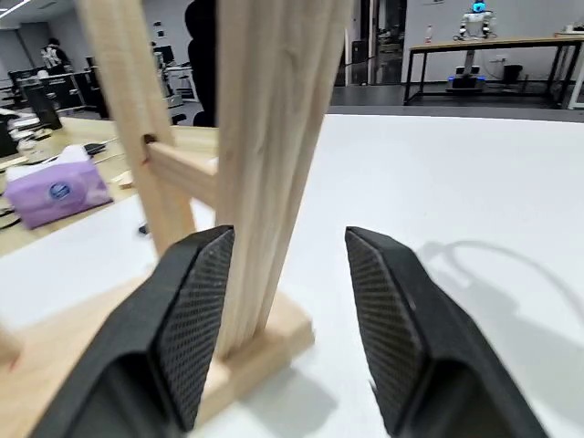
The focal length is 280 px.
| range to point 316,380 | 0.189 m. |
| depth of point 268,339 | 0.191 m. |
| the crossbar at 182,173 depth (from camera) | 0.143 m. |
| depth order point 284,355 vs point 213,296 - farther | Point 284,355. |
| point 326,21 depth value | 0.078 m. |
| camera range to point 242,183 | 0.102 m. |
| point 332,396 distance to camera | 0.180 m. |
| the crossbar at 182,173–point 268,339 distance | 0.123 m. |
